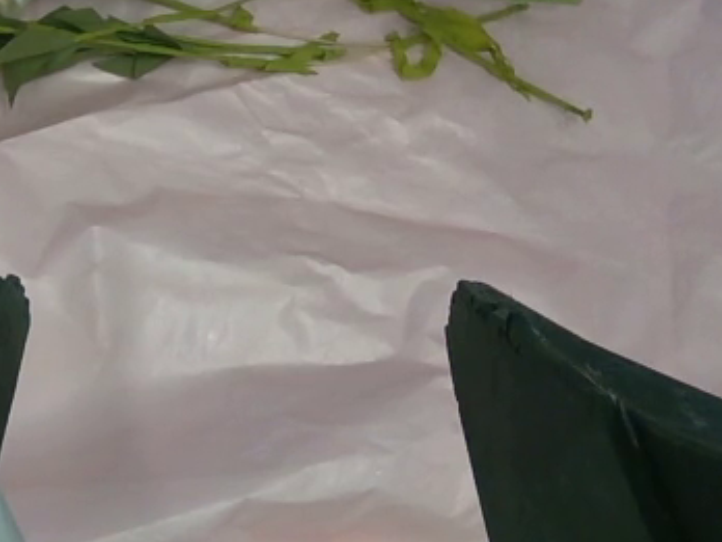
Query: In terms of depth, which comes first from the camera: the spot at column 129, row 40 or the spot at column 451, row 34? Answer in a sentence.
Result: Between the spot at column 129, row 40 and the spot at column 451, row 34, the one that comes first in depth is the spot at column 129, row 40.
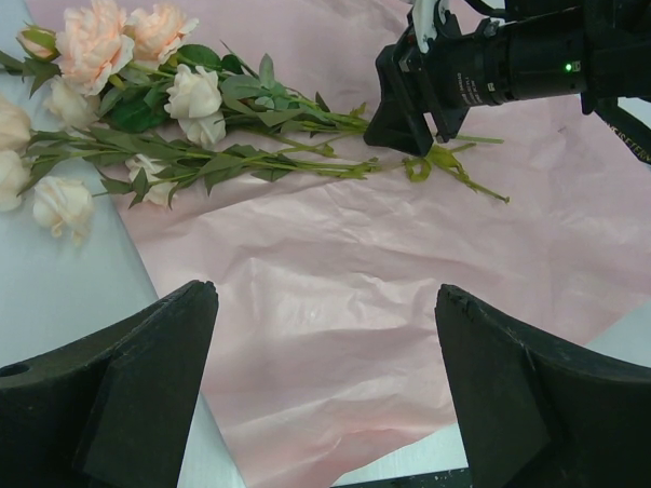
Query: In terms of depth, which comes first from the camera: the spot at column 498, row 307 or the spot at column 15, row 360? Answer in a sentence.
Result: Between the spot at column 498, row 307 and the spot at column 15, row 360, the one that comes first in depth is the spot at column 15, row 360.
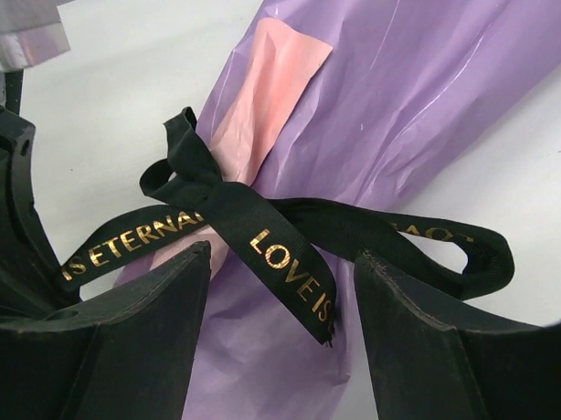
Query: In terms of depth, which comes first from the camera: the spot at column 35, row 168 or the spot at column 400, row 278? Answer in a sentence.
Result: Between the spot at column 35, row 168 and the spot at column 400, row 278, the one that comes first in depth is the spot at column 400, row 278.
